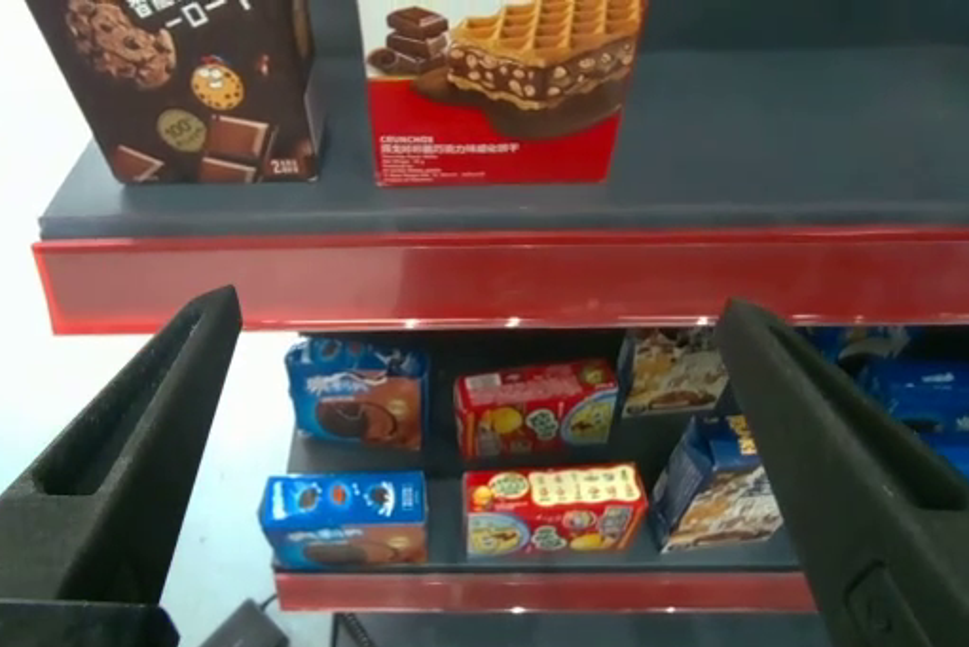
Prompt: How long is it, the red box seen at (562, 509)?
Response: My estimate is 14.7cm.

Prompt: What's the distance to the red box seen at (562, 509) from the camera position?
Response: Somewhere near 50.8cm.

